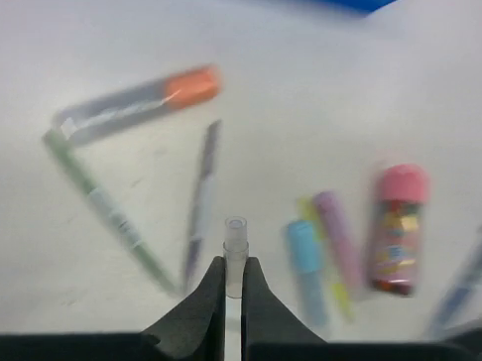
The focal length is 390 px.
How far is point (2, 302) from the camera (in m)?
0.230
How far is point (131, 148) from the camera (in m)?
0.260
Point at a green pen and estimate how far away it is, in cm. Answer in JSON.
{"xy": [56, 143], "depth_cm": 23.7}
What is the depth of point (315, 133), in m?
0.336
